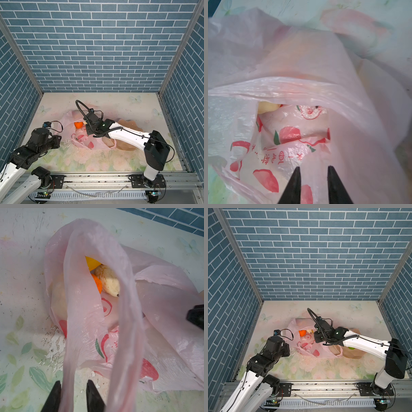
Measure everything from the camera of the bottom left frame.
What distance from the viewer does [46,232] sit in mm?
329

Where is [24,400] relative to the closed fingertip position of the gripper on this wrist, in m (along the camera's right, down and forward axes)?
(-0.119, 0.101, 0.089)

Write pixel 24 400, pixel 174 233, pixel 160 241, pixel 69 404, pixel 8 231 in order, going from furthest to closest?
pixel 174 233, pixel 160 241, pixel 8 231, pixel 24 400, pixel 69 404

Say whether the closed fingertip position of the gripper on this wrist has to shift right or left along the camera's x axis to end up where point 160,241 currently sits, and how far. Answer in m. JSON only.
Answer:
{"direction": "right", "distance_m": 0.245}

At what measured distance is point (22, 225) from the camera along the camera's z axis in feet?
0.984

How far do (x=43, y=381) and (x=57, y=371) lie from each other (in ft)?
0.108

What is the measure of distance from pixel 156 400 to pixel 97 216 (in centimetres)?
56.0

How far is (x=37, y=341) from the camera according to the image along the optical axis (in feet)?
0.717

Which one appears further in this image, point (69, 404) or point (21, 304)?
point (21, 304)

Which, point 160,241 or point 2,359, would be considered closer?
point 2,359

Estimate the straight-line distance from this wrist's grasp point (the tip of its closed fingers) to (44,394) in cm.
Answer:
16.9

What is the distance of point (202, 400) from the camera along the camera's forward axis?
371 mm

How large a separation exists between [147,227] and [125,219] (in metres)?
0.106

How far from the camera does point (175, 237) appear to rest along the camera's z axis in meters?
0.620

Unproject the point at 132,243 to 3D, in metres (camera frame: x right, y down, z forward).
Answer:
(0.101, -0.226, 0.481)

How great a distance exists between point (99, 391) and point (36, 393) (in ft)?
0.436

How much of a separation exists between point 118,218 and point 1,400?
63.7 cm

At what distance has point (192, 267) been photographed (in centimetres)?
58.7

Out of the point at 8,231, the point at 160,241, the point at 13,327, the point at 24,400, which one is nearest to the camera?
the point at 24,400

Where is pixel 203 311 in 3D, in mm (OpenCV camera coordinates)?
(112, 2, 166)

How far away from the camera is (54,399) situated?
64 millimetres

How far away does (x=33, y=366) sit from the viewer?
0.657ft

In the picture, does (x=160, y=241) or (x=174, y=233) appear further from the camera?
(x=174, y=233)

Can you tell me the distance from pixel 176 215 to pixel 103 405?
784 millimetres

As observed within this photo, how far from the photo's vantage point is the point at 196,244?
675mm

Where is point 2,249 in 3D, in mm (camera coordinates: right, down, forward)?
(-251, -147, 251)

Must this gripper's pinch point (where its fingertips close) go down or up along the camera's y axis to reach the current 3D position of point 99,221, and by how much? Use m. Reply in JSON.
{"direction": "up", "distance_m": 0.352}
